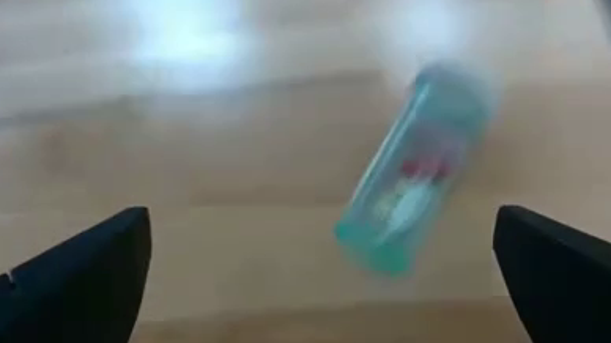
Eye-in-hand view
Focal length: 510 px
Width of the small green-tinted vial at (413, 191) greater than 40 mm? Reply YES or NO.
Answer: NO
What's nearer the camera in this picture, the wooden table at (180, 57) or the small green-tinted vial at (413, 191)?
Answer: That would be the small green-tinted vial.
